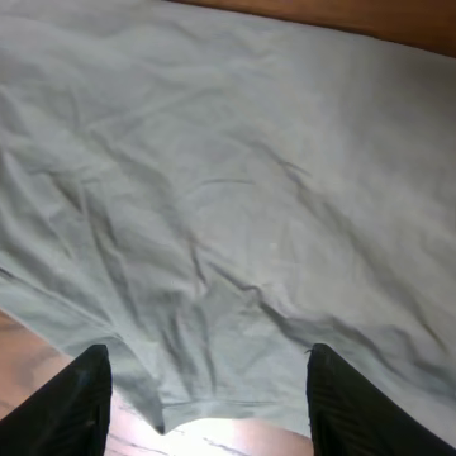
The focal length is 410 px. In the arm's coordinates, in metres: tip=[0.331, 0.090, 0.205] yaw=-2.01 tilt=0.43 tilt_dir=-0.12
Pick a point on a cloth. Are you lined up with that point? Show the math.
Cloth: at (243, 188)
Going straight down, the gripper lands at: (249, 266)
Offset right in the picture ≈ -0.005 m
Offset up in the picture ≈ 0.058 m
Picture right, in the arm's axes = (cos(yaw), sin(yaw)) = (cos(-2.01), sin(-2.01)) = (-0.425, -0.905)
Picture up, in the arm's axes = (-sin(yaw), cos(yaw)) = (0.905, -0.425)
Move = offset right × picture right + offset up × picture up = -0.005 × (-0.425, -0.905) + 0.058 × (0.905, -0.425) = (0.055, -0.020) m
New position = tip + move = (0.331, 0.090) + (0.055, -0.020) = (0.386, 0.070) m
Length of the move = √(0.055² + (-0.020)²) = 0.059 m
Lined up (within 0.02 m)? 0.059 ≥ 0.02, so no
